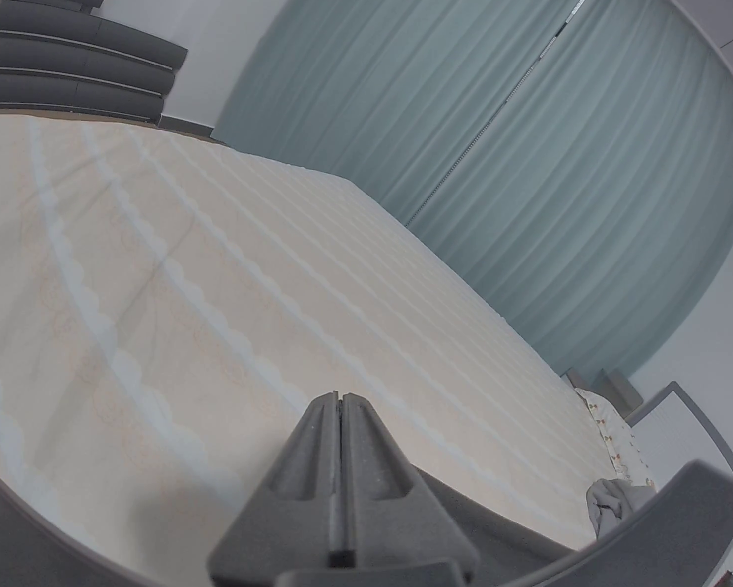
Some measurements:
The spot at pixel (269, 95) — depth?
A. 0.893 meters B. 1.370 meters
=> B
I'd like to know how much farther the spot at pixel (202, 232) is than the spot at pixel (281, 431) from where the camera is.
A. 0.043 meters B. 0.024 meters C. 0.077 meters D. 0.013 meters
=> C
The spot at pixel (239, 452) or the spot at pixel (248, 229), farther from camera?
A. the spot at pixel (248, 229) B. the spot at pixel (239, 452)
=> A
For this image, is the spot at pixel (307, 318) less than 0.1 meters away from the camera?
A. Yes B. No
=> B
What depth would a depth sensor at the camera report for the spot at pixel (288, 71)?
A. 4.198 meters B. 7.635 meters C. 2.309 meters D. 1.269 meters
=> D
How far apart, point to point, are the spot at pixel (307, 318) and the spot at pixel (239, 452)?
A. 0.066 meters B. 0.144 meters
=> B
